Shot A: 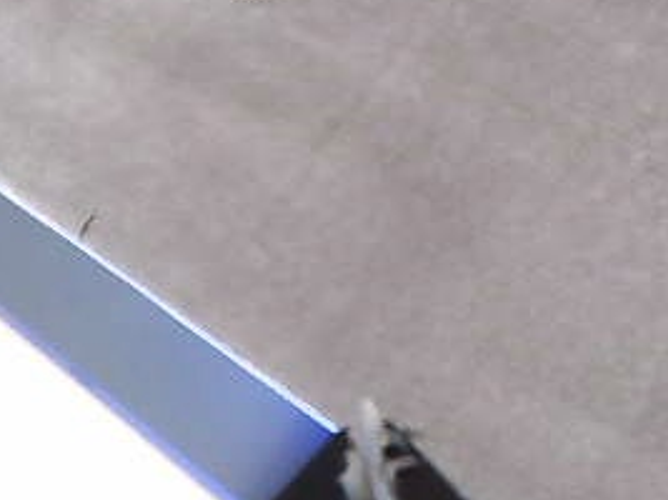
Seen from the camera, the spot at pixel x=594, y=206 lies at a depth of 14.4 in.
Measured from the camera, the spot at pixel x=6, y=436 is 16.8 in away.
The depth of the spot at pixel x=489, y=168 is 15.1 in.
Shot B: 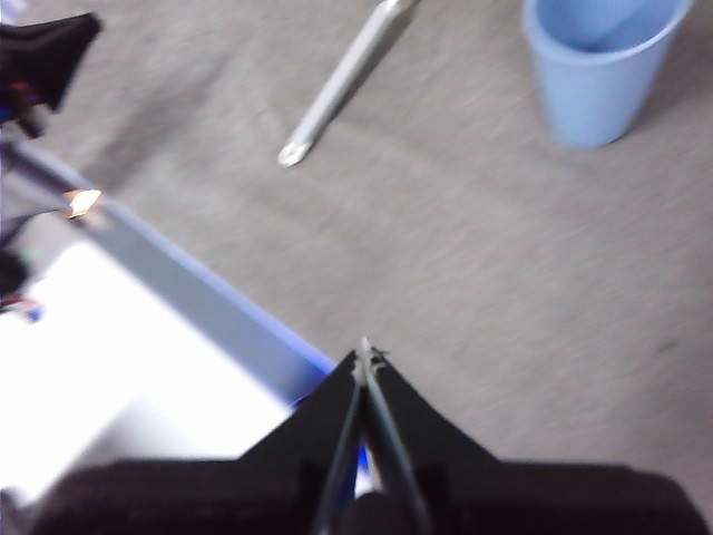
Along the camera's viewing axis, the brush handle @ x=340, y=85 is 18.0 in out.
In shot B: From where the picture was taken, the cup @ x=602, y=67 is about 10.8 in away.
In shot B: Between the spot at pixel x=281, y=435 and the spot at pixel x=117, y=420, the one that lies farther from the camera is the spot at pixel x=117, y=420.
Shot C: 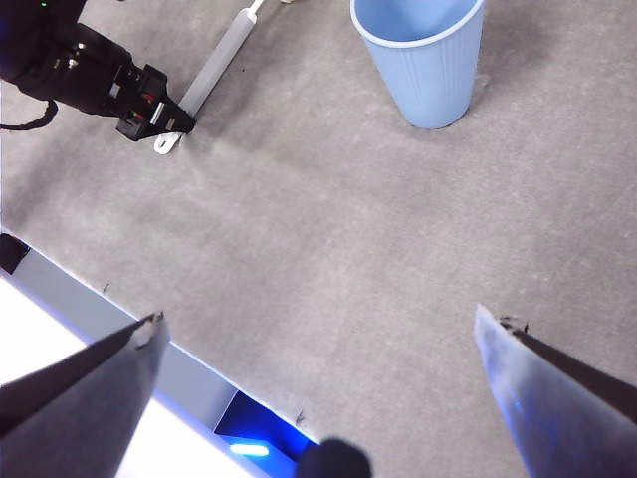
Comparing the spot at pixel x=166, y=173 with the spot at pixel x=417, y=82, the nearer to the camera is the spot at pixel x=417, y=82.
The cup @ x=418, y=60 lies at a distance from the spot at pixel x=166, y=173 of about 10.5 in.
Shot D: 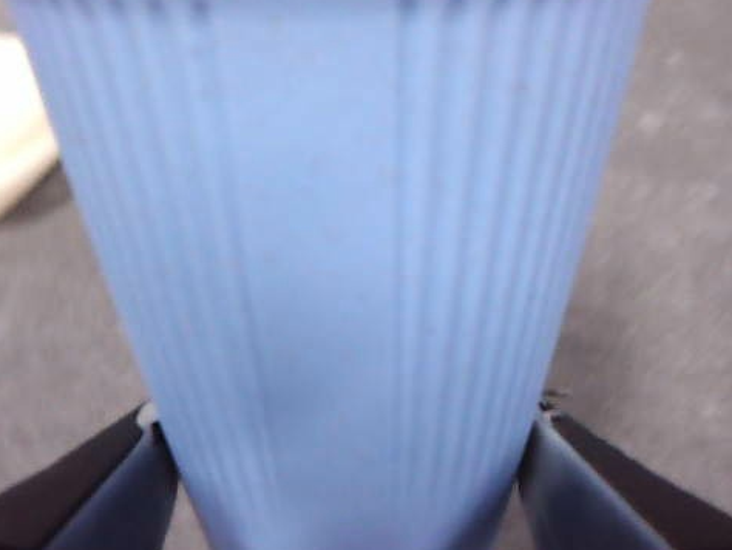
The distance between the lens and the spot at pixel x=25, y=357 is 9.3 in.
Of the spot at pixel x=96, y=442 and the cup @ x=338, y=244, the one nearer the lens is the cup @ x=338, y=244.
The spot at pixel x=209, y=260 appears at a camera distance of 2.7 in.
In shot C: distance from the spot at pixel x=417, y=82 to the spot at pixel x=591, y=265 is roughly 6.4 in
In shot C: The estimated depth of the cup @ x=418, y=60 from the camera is 10.6 in.
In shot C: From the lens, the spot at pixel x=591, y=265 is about 11.3 in away.
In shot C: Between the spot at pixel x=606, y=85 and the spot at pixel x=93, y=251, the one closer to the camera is the spot at pixel x=606, y=85.
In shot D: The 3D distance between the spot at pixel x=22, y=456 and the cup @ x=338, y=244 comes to 7.1 in.
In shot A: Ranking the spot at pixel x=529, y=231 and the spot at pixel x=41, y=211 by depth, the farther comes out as the spot at pixel x=41, y=211.
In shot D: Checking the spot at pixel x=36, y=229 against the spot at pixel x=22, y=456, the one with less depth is the spot at pixel x=22, y=456.
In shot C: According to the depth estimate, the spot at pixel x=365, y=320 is 12.7 in from the camera.
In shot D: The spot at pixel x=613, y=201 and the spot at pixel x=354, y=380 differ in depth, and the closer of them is the spot at pixel x=354, y=380.
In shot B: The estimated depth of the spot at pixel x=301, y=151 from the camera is 17.7 in.
